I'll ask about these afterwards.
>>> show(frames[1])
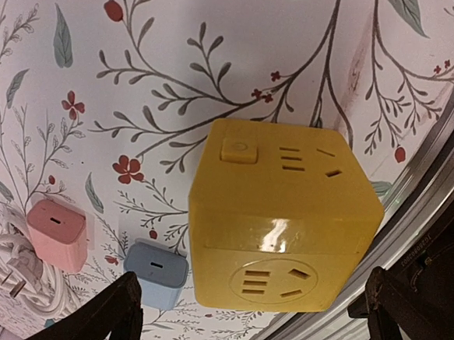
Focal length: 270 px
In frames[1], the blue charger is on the left.
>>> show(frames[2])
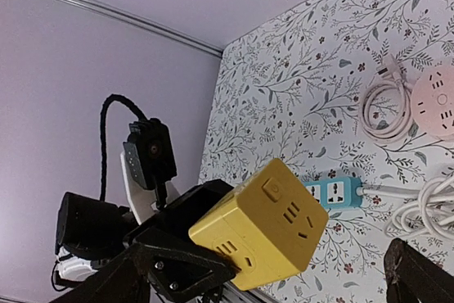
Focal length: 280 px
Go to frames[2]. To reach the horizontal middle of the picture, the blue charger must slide left.
